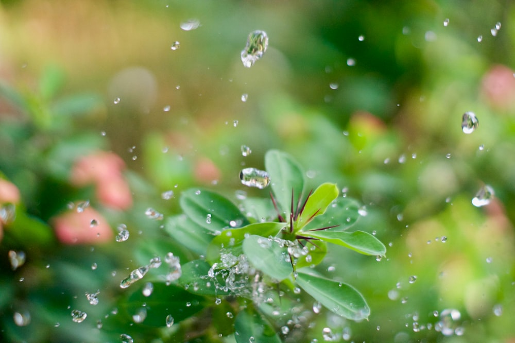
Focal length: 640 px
Seen from the camera, the green leaf at pixel (352, 241) lies at a depth of 19cm.
The z-distance from the camera to the spot at (243, 294) is 20cm.
The distance from the green leaf at pixel (352, 241) to the spot at (78, 281) is 13cm.
The estimated distance from the spot at (243, 294) to the spot at (13, 209) is 11cm.
